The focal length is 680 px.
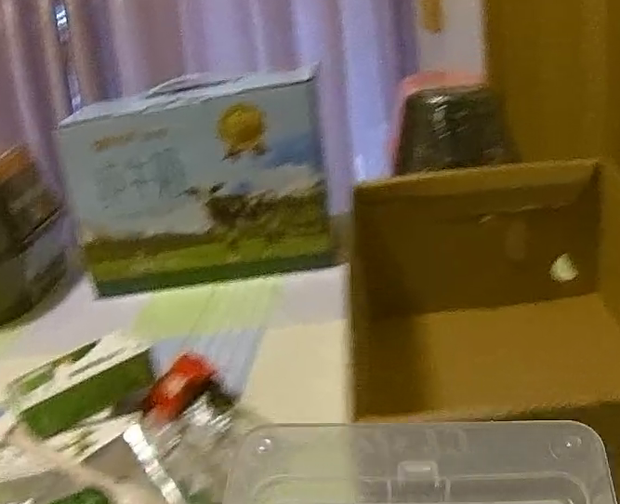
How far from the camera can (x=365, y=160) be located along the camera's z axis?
1671 millimetres

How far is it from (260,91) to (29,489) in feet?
1.360

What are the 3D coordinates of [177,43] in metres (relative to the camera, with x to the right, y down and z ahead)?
(-0.332, -0.513, 1.637)

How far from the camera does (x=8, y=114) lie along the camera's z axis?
1671 mm

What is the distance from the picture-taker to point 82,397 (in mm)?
502

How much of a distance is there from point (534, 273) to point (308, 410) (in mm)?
234

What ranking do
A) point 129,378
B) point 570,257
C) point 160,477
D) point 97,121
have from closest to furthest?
1. point 160,477
2. point 129,378
3. point 570,257
4. point 97,121

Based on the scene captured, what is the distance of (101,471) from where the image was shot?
1.397 feet

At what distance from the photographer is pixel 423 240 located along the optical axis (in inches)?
22.86

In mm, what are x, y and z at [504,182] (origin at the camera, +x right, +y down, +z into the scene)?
(157, -59, 558)

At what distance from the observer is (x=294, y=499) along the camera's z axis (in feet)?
0.411

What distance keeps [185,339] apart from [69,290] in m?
0.242

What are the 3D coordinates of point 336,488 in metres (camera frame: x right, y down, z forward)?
(0.005, 0.044, 0.126)

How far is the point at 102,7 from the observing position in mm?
1586

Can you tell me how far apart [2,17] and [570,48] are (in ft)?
4.546

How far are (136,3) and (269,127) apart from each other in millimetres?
1088

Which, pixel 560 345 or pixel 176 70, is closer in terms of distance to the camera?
pixel 560 345

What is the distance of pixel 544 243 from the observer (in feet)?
1.889

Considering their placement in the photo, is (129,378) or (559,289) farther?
(559,289)

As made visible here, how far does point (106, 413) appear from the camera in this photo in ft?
1.671

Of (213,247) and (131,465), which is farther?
(213,247)

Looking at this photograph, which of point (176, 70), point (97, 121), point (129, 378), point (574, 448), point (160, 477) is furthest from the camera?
point (176, 70)

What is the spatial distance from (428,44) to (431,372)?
905 mm
